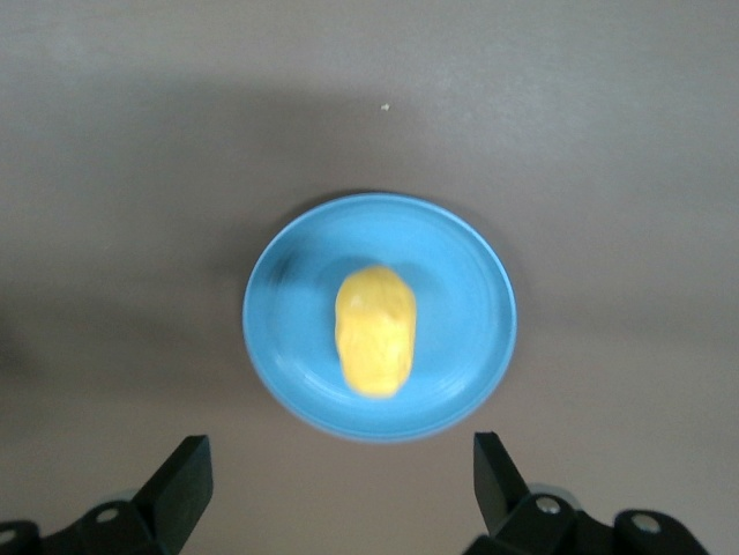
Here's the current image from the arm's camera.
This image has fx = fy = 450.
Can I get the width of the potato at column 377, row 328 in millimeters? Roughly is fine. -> 53
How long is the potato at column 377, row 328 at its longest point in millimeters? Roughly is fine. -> 90
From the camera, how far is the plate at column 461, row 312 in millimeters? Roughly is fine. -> 332
